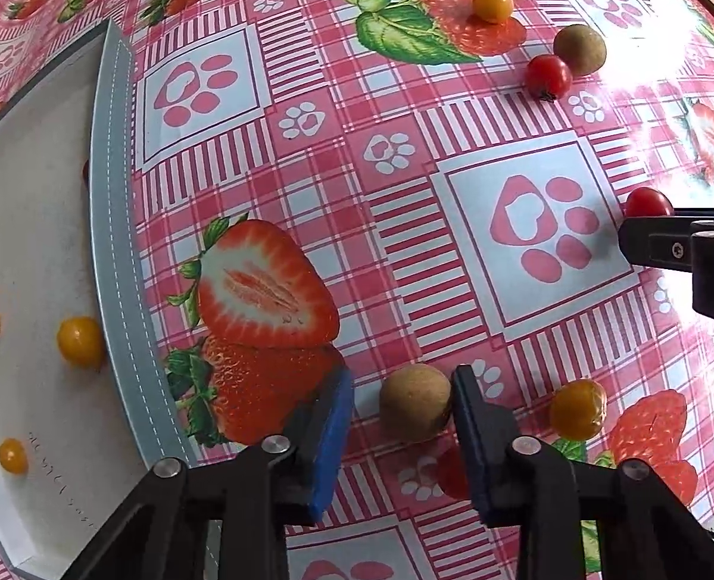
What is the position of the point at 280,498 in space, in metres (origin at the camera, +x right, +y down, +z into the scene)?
(-0.017, 0.044, 0.068)

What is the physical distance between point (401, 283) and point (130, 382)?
10.5cm

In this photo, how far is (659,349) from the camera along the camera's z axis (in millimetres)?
117

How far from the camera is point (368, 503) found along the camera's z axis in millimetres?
124

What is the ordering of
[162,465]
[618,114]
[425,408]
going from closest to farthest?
[162,465]
[425,408]
[618,114]

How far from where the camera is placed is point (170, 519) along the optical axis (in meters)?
0.056

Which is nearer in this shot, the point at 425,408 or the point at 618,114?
the point at 425,408

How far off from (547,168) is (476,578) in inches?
6.96

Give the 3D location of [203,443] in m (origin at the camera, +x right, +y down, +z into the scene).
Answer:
(-0.065, 0.063, 0.133)

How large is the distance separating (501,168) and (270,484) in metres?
0.133

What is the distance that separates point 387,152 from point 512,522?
0.132m

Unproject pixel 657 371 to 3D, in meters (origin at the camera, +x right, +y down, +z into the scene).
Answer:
(0.126, 0.037, 0.116)

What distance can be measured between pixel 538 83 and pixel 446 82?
0.040 meters

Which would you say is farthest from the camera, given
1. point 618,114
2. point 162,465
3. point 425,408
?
point 618,114

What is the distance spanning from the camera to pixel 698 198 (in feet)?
0.394

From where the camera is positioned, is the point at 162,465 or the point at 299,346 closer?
the point at 162,465

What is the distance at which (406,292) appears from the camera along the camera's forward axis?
0.132 meters

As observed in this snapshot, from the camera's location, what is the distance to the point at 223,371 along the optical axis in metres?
0.136

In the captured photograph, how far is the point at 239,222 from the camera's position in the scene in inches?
5.59

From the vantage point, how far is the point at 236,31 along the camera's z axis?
0.157 m

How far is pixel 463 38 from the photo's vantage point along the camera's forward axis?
0.142 m

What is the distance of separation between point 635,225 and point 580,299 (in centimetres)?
3.7

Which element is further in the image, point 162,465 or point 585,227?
point 585,227
